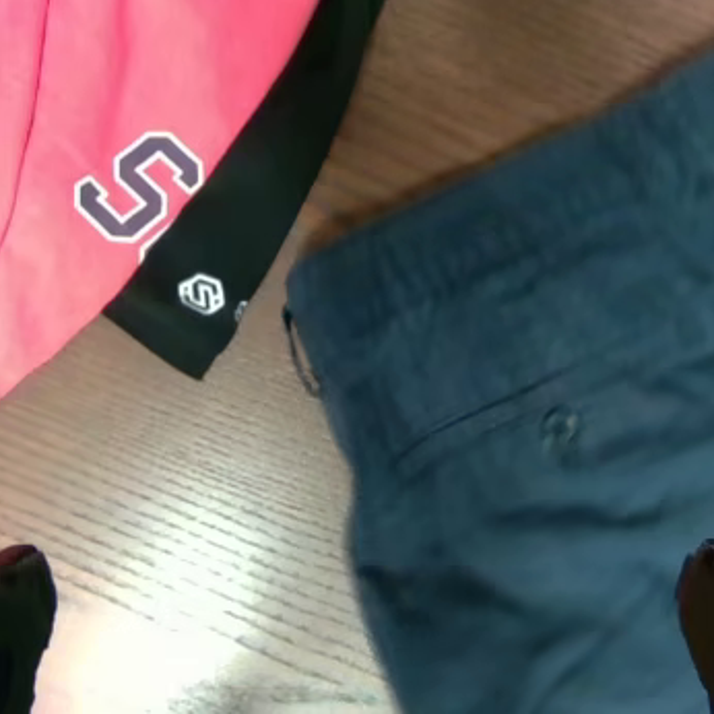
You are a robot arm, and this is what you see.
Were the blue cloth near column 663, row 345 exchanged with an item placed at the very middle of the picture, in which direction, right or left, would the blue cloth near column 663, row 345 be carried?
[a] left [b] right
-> a
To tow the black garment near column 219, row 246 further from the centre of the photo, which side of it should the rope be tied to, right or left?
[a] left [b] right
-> a
